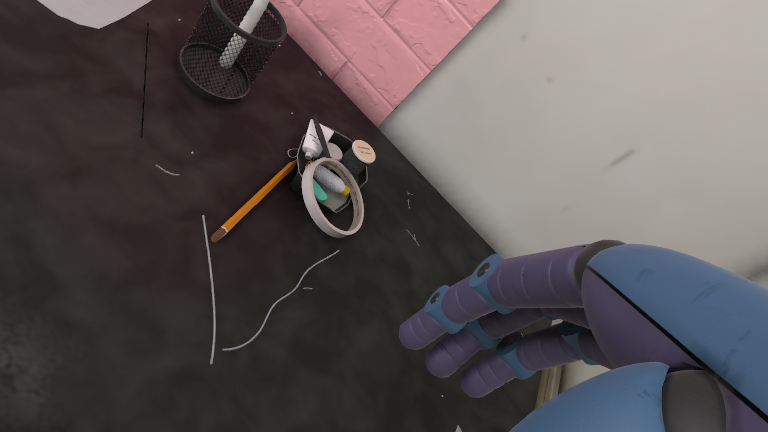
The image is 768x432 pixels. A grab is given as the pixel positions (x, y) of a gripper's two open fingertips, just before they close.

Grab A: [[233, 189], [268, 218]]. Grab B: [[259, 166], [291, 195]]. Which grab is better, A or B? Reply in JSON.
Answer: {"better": "A", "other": "blocked"}

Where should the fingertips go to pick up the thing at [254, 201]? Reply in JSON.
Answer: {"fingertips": [[246, 187], [268, 207]]}

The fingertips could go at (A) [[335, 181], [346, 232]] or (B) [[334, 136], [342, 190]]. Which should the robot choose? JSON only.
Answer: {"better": "B", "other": "too_narrow"}

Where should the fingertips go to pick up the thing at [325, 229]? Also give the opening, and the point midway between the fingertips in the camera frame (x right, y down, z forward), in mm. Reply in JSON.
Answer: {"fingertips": [[304, 127], [317, 187]], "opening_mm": 89, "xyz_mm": [-86, -70, 596]}

